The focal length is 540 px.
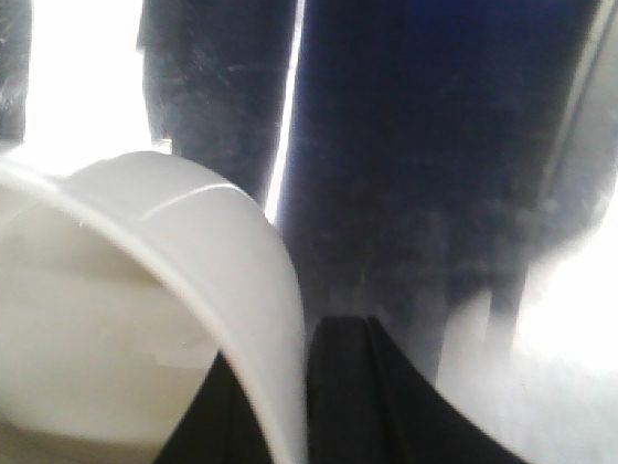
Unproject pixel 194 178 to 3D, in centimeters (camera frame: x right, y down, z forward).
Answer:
(-2.4, -1.1, 11.6)

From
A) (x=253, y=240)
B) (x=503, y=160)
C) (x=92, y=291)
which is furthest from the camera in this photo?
(x=503, y=160)

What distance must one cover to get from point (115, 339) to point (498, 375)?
0.175m

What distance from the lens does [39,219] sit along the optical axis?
0.148 metres

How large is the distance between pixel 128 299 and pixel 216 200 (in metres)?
0.061

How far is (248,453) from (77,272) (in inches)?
3.83

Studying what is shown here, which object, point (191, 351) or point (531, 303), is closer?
point (191, 351)

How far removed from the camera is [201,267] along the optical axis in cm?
8.5

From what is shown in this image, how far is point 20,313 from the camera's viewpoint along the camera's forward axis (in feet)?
0.508

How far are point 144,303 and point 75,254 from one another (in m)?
0.023

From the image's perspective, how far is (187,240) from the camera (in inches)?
3.51

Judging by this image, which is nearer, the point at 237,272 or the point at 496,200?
the point at 237,272

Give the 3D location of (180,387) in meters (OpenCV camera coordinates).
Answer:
(-0.036, 0.044, 0.157)

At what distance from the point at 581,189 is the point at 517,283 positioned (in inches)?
2.65

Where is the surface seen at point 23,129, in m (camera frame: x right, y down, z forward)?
(-0.179, -0.064, 0.340)

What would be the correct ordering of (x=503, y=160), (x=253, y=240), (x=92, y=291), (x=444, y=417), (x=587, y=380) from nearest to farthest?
(x=444, y=417) < (x=253, y=240) < (x=92, y=291) < (x=587, y=380) < (x=503, y=160)

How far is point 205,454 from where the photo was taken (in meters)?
0.073

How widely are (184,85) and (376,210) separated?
0.157 meters

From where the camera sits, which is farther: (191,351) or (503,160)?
(503,160)

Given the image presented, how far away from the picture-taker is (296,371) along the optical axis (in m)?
0.094

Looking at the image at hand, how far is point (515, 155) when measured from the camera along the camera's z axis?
0.298 m

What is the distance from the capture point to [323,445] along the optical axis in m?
0.079

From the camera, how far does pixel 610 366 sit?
24.0cm
